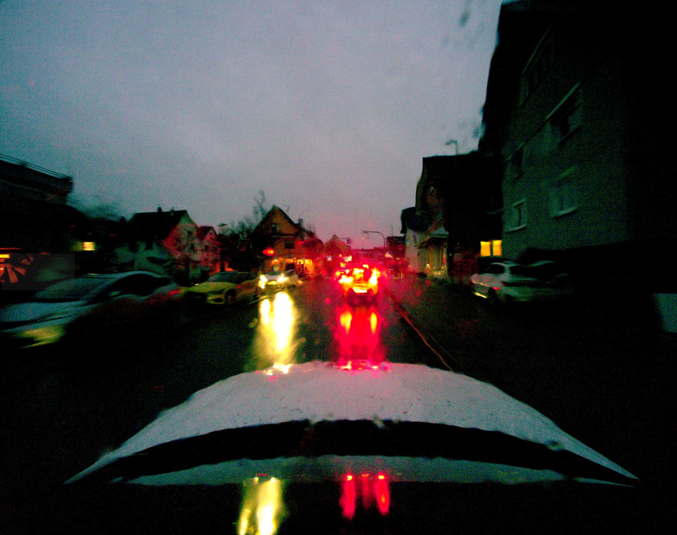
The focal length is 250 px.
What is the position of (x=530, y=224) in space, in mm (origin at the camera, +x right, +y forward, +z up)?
(7468, 10126, 1639)

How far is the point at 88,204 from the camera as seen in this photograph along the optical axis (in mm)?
10365

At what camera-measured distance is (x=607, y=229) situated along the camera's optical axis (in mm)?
6171

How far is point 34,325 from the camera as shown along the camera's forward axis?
4.71 metres

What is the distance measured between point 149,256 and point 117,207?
32.0 meters

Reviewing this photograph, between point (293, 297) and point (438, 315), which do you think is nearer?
point (438, 315)

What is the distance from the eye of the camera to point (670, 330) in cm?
512

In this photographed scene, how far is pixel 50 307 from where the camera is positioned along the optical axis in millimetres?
4949

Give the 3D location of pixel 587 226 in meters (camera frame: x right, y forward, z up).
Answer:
(6.63, 6.89, 1.07)

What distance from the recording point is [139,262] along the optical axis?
120 feet

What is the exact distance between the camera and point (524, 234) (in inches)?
421

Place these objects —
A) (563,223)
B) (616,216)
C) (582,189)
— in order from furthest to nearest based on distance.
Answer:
(563,223) → (582,189) → (616,216)

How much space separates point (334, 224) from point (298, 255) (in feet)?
34.7

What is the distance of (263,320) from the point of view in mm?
7529

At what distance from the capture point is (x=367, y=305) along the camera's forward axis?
9512mm

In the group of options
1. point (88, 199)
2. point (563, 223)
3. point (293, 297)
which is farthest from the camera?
point (293, 297)

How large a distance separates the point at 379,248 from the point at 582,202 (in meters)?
25.7

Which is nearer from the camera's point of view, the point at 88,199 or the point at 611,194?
the point at 611,194

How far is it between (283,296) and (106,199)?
35.3ft

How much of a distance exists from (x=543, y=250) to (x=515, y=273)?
11.2 ft

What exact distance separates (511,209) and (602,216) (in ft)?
19.6

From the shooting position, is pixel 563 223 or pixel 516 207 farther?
pixel 516 207

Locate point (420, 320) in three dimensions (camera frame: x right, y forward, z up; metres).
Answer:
(2.10, 6.87, -1.45)
